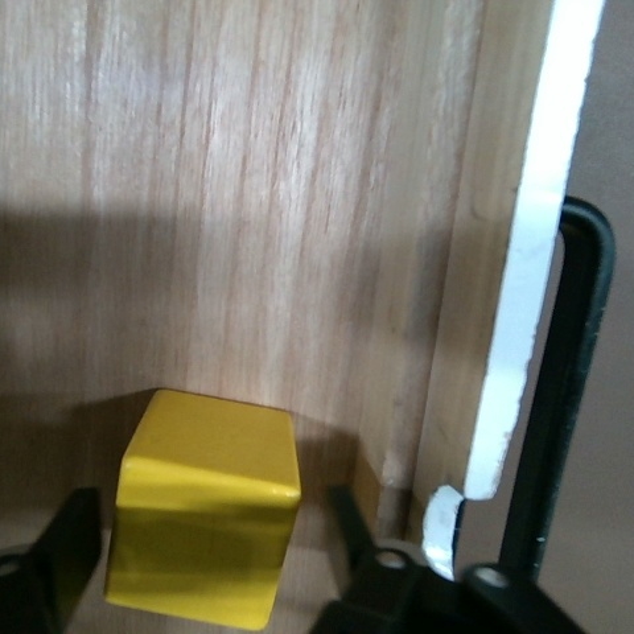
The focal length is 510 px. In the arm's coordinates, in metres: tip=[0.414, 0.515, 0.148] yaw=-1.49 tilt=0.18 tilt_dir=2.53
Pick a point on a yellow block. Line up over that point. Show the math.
Yellow block: at (209, 492)
Where the gripper would land: (212, 505)
Error right in the picture ≈ 0.004 m
Error up in the picture ≈ 0.021 m
Picture right, in the arm's axes = (cos(yaw), sin(yaw)) = (cos(-1.49), sin(-1.49)) = (0.081, -0.997)
Picture up, in the arm's axes = (-sin(yaw), cos(yaw)) = (0.997, 0.081)
Move = error right × picture right + error up × picture up = 0.004 × (0.081, -0.997) + 0.021 × (0.997, 0.081) = (0.021, -0.002) m
Goal = tip + move = (0.414, 0.515) + (0.021, -0.002) = (0.435, 0.513) m
Distance to move = √(0.021² + (-0.002)²) = 0.021 m
Already lined up (within 0.02 m)? 0.021 ≥ 0.02, so no
